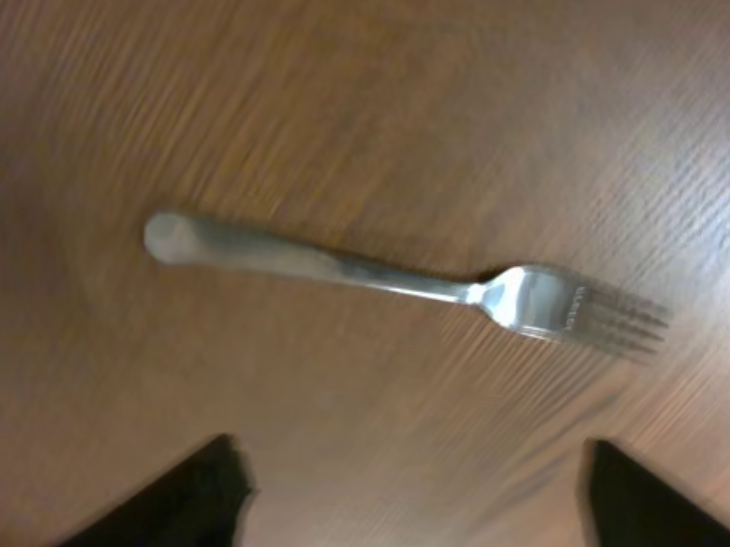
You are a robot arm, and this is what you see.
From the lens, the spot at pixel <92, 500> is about 8.9 inches away.
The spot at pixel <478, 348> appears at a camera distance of 8.0 inches.
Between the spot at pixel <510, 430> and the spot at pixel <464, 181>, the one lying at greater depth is the spot at pixel <510, 430>.
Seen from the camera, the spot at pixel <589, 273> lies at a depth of 7.6 inches.
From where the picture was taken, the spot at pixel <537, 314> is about 7.8 inches away.
